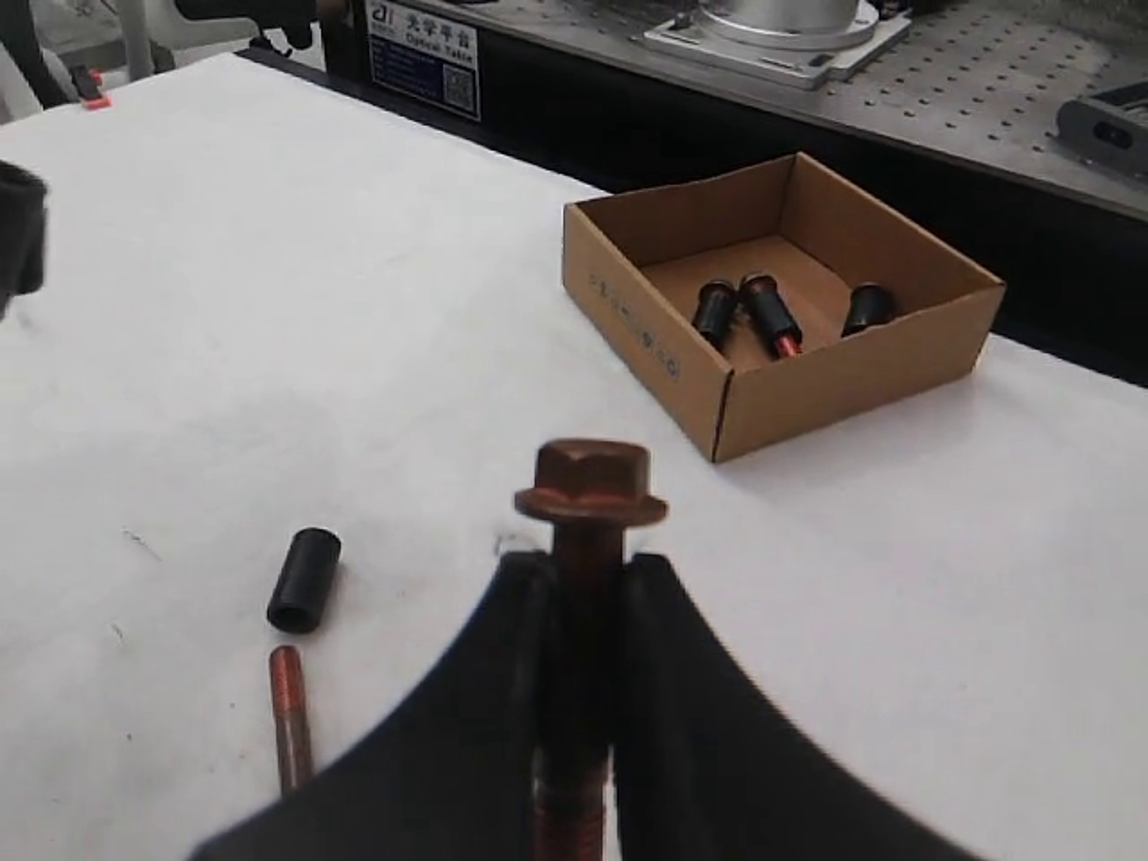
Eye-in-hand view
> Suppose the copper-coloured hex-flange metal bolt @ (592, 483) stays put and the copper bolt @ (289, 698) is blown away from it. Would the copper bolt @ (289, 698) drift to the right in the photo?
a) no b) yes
a
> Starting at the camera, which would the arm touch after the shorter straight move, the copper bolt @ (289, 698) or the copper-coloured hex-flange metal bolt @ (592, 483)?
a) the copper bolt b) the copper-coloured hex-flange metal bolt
b
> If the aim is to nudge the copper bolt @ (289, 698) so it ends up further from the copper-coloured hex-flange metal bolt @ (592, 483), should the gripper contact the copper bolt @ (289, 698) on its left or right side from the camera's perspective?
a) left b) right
b
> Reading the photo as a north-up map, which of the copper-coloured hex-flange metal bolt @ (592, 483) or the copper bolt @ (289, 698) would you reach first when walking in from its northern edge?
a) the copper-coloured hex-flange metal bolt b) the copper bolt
a
